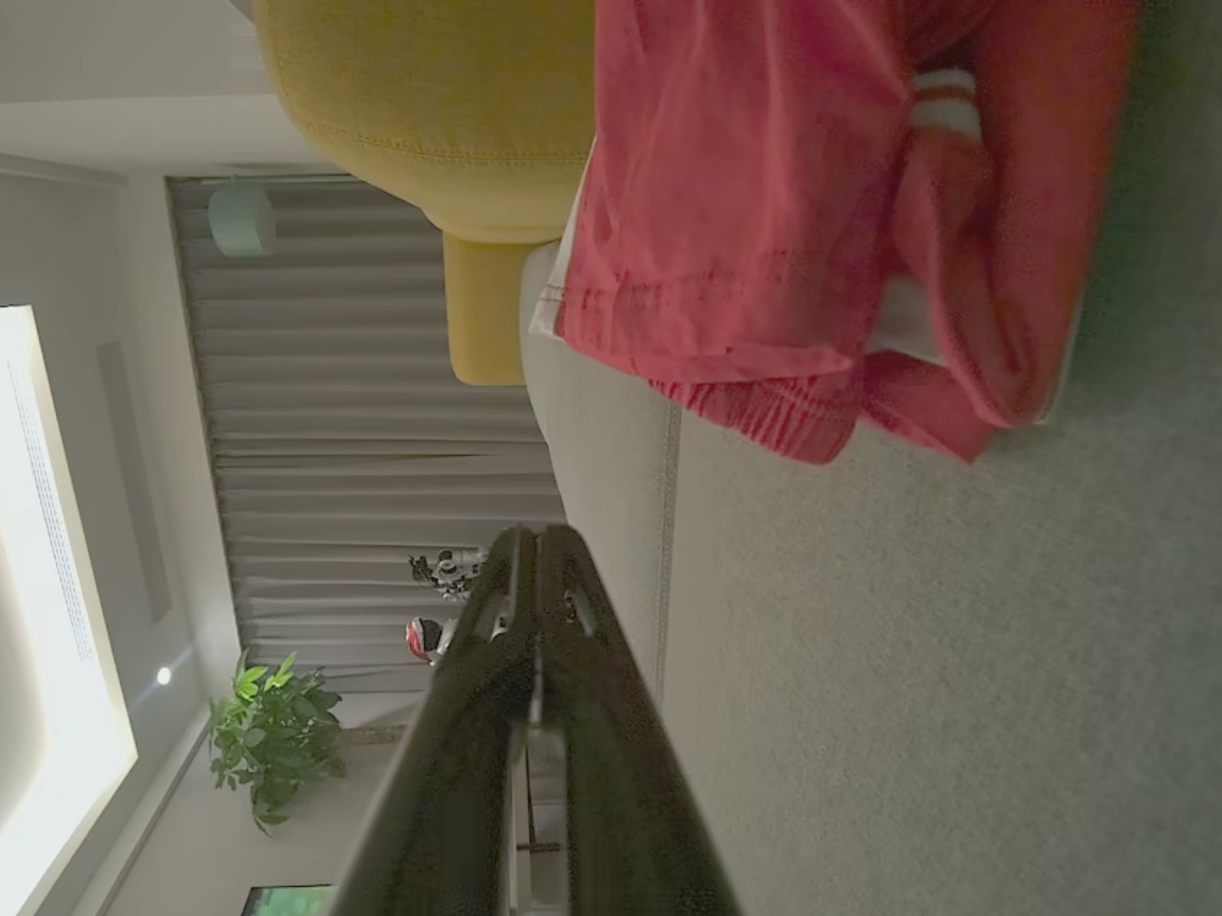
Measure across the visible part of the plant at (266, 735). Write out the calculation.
Real size ≈ 70.8 cm
Edge pixels: (217, 775), (325, 689)
Size in the image = sqrt((325 - 217)^2 + (775 - 689)^2) = 138 px
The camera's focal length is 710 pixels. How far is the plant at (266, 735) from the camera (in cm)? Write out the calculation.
Depth = focal length * real size / size in the image = 710 * 70.8 / 138 = 364.3 cm
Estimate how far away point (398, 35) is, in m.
0.490
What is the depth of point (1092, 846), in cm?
14.3
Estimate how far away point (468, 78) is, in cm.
50.2
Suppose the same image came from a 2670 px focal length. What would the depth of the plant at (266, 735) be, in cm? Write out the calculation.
Depth = focal length * real size / size in the image = 2670 * 70.8 / 138 = 1369.8 cm
